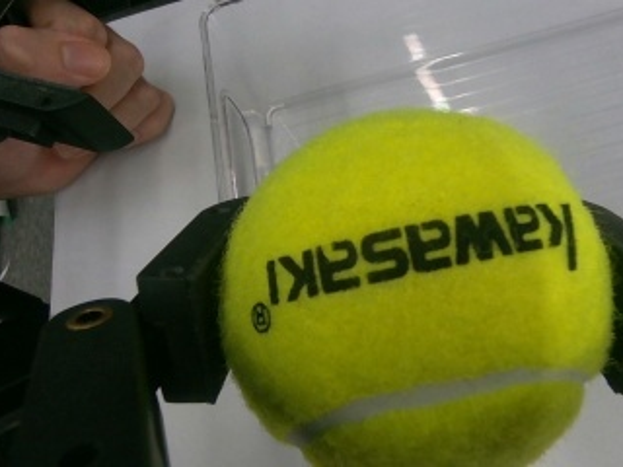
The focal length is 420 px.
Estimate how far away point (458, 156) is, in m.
0.065
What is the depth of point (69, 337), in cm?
6.5
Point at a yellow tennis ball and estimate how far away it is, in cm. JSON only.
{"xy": [417, 306], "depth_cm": 5.8}
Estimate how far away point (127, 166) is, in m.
0.262
